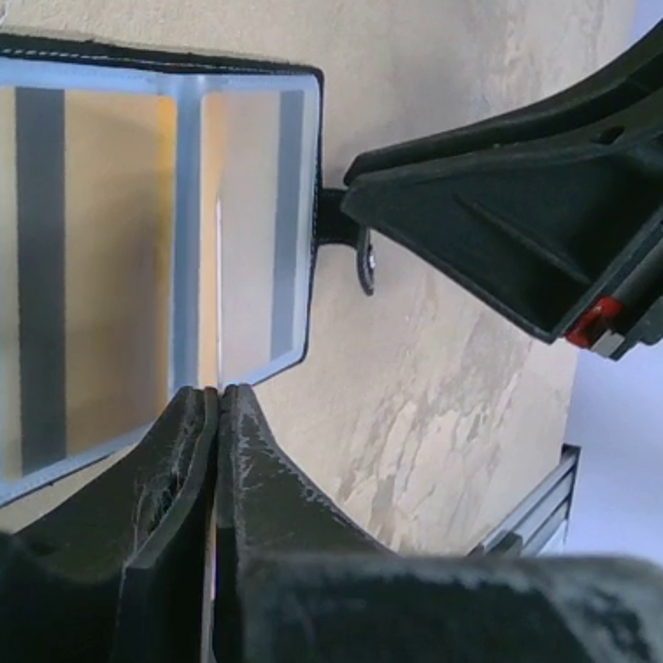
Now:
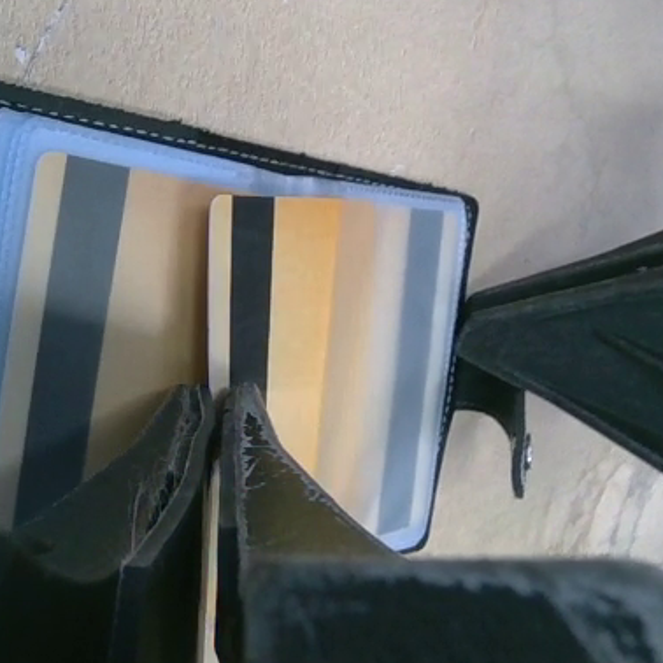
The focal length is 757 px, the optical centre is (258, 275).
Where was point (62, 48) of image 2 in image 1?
out of view
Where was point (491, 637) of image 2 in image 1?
on the gripper
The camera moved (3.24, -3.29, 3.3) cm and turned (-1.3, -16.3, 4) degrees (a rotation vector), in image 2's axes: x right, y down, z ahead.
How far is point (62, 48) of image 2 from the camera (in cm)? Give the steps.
In image 1: out of view, so can't triangulate
Estimated depth ≈ 13.5 cm
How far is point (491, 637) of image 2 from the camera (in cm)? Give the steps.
In image 1: it moves with the camera, so can't triangulate
Estimated depth ≈ 3.0 cm
